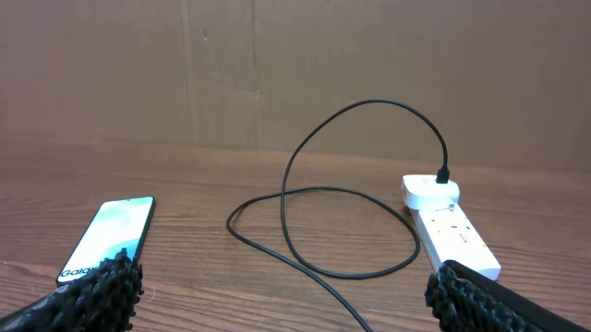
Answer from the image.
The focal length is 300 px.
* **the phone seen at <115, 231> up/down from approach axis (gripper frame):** down: 16 cm
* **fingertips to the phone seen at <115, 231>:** 37 cm
